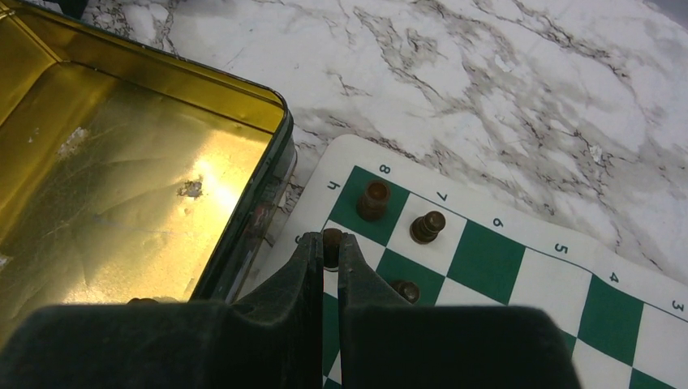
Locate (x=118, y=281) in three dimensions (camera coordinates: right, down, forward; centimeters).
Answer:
(-12.0, 4.5, 18.4)

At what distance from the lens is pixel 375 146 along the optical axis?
0.219m

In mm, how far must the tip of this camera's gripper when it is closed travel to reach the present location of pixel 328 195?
62

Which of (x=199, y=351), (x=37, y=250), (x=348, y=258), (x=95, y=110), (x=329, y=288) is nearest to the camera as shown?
(x=199, y=351)

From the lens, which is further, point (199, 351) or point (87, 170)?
point (87, 170)

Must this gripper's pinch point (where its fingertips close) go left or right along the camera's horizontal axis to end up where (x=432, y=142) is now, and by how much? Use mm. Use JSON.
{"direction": "right", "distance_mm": 61}

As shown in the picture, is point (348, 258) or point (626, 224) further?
point (626, 224)

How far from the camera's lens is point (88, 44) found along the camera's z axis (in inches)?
7.51

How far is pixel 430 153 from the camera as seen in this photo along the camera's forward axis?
222 mm

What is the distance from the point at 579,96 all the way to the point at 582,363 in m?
0.173

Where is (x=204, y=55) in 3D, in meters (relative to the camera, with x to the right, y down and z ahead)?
(-0.095, -0.095, 0.235)

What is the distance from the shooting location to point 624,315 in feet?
0.642

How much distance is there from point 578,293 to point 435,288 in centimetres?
7.9

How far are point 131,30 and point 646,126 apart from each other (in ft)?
1.174

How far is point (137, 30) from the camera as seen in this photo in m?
0.238

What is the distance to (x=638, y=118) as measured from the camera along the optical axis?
24.0 cm

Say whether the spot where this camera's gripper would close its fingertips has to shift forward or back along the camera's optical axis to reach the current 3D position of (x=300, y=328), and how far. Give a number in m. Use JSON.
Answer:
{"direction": "back", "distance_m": 0.098}

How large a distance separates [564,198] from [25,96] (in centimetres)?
33.8

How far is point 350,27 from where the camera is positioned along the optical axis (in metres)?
0.249

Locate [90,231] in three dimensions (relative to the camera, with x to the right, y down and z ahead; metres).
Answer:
(-0.140, 0.019, 0.191)

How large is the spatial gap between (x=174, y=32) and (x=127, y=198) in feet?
0.396

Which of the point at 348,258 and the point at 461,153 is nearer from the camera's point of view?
the point at 348,258

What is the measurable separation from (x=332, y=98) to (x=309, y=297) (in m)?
0.170

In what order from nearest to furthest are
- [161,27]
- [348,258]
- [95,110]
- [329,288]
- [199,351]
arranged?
1. [199,351]
2. [329,288]
3. [348,258]
4. [95,110]
5. [161,27]

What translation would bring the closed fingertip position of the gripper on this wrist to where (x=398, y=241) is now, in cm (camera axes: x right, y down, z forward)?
(3.5, 0.7, 5.3)

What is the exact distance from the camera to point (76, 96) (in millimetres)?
216

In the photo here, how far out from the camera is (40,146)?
0.672 ft
